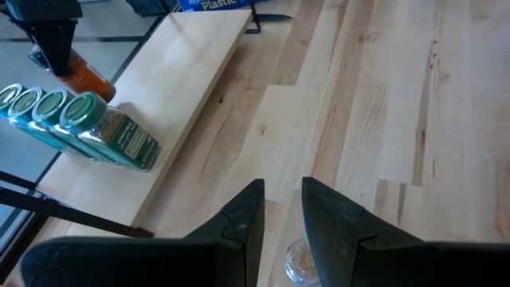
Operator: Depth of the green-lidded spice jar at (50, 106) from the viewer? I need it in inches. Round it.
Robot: approximately 11 in
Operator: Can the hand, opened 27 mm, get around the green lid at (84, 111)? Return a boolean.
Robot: false
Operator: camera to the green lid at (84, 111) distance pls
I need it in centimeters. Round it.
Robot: approximately 25 cm
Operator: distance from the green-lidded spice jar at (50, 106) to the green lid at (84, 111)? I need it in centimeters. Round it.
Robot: approximately 6 cm
